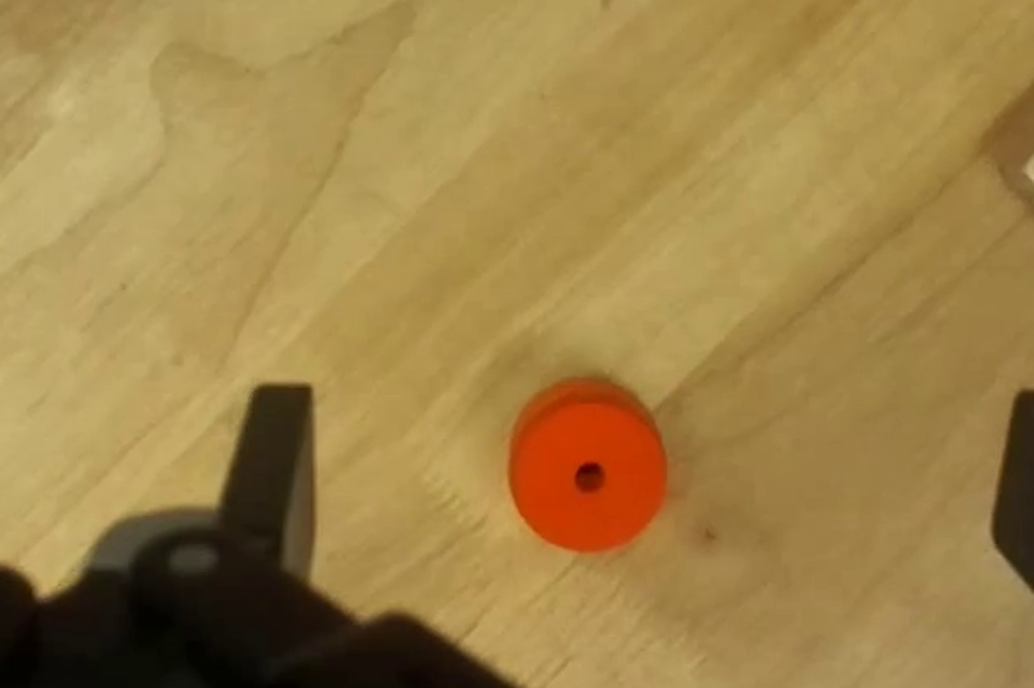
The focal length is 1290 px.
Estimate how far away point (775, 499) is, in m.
0.32
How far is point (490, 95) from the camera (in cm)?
31.2
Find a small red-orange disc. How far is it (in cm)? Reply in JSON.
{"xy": [585, 437], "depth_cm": 29.8}
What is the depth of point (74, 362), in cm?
31.3
